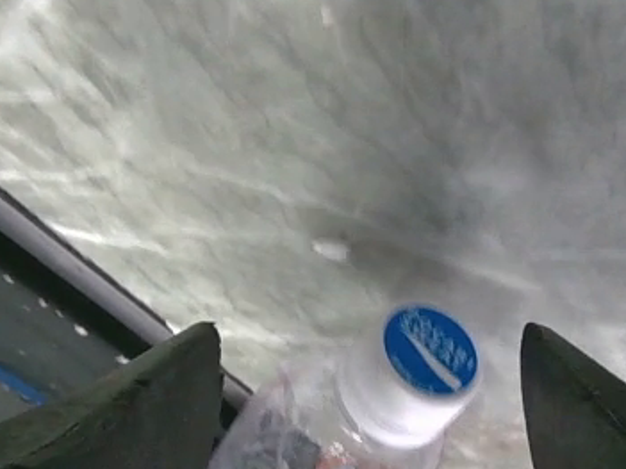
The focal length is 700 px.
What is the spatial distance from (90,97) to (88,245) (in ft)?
0.191

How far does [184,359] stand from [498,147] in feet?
0.247

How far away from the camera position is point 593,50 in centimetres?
12.1

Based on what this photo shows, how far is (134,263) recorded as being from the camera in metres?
0.207

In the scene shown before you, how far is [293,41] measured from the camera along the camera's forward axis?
0.135m

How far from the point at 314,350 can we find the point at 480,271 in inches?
2.79

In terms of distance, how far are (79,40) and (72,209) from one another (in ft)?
0.193

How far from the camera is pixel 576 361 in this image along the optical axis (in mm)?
112

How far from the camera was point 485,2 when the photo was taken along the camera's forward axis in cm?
11.9

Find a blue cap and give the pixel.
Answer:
[430,350]

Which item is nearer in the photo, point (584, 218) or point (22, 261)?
point (584, 218)

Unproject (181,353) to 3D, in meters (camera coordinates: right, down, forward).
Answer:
(-0.023, 0.021, 0.125)

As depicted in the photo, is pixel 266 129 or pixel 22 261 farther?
pixel 22 261

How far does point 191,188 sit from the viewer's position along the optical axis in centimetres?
17.5

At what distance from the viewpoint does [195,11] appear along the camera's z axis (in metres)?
0.135

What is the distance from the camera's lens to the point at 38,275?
0.744 ft

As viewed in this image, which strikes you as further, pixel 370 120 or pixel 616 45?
pixel 370 120

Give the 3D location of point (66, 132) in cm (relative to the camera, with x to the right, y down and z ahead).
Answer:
(-5.6, -2.3, 17.0)
